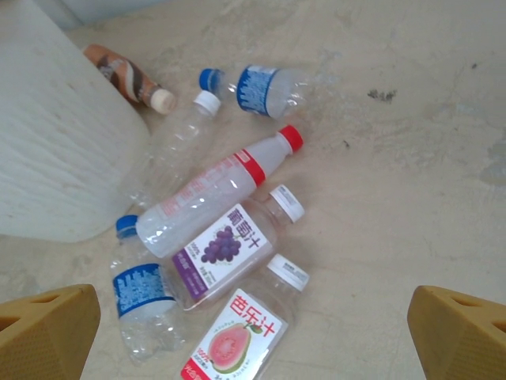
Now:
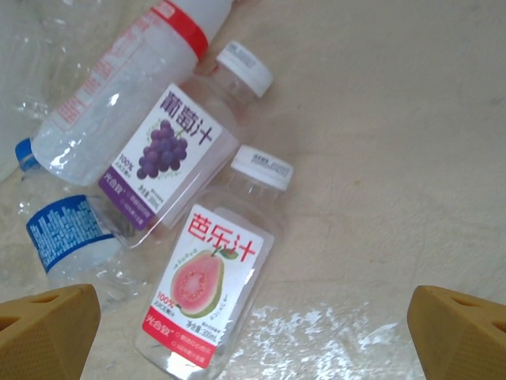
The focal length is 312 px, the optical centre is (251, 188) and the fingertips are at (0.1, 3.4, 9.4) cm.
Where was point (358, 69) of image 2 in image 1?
[363, 216]
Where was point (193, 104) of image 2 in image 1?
[250, 220]
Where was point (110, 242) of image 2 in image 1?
[170, 303]
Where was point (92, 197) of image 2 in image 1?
[162, 267]
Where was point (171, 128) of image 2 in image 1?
[231, 232]
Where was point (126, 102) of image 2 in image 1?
[205, 209]
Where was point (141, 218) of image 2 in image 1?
[197, 290]
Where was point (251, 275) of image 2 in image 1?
[269, 348]
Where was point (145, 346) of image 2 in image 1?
out of view
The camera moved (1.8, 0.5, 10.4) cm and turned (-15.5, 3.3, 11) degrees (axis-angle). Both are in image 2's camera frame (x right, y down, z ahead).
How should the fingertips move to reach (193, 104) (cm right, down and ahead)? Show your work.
Match in image 1: (250, 220)
Lens distortion: small
Without the rotation = (250, 220) rotated by (15.5, -3.3, -11) degrees = (230, 137)
Shift in x = 230 - 193 = 37 px
Pixels from centre = 230 - 251 = -21 px
Depth = (focal length × move right - pixels from centre × move ahead) / shift = (312 × 1.8 - (-21) × 10.4) / 37 = (561.6 - (-218.4)) / 37 = 780 / 37 = 21.1 cm
Right of the camera = (x - centre x) × depth / focal length = (193 - 251) × 21.1 / 312 = -3.9 cm
Down from the camera = (y - centre y) × depth / focal length = (104 - 188) × 21.1 / 312 = -5.7 cm
From the fingertips = (right, down, depth) - fingertips = (-3.9, -5.7, 21.1) - (0.1, 3.4, 9.4) = (-4.0, -9.1, 11.7) cm
Would the fingertips close on that exact spot? no
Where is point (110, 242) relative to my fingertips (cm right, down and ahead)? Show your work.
Match in image 1: (170, 303)
Lens distortion: small
Without the rotation = (170, 303) rotated by (15.5, -3.3, -11) degrees = (171, 229)
Shift in x = 171 - 110 = 61 px
Pixels from centre = 171 - 251 = -80 px
Depth = (focal length × move right - pixels from centre × move ahead) / shift = (312 × 1.8 - (-80) × 10.4) / 61 = (561.6 - (-832)) / 61 = 1393.6 / 61 = 22.8 cm
Right of the camera = (x - centre x) × depth / focal length = (110 - 251) × 22.8 / 312 = -10.3 cm
Down from the camera = (y - centre y) × depth / focal length = (242 - 188) × 22.8 / 312 = 3.9 cm
From the fingertips = (right, down, depth) - fingertips = (-10.3, 3.9, 22.8) - (0.1, 3.4, 9.4) = (-10.4, 0.5, 13.4) cm
Would the fingertips close on that exact spot? no
